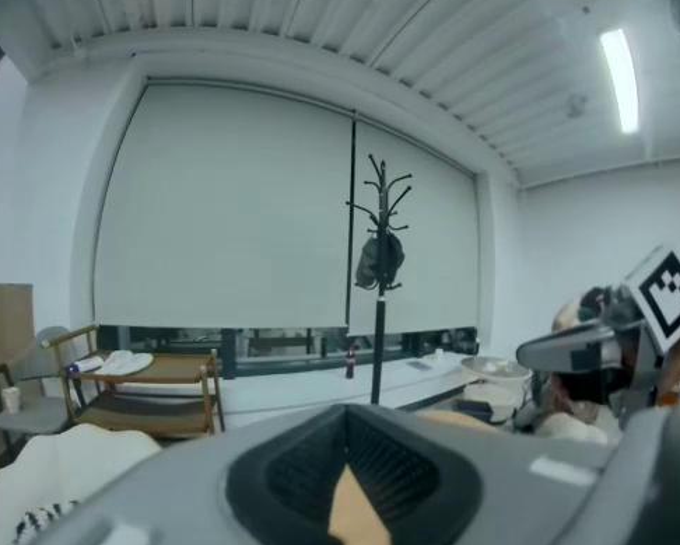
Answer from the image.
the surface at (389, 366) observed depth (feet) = 5.3
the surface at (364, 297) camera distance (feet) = 5.1
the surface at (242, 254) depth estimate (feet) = 4.0
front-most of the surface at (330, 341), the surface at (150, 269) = surface at (150, 269)
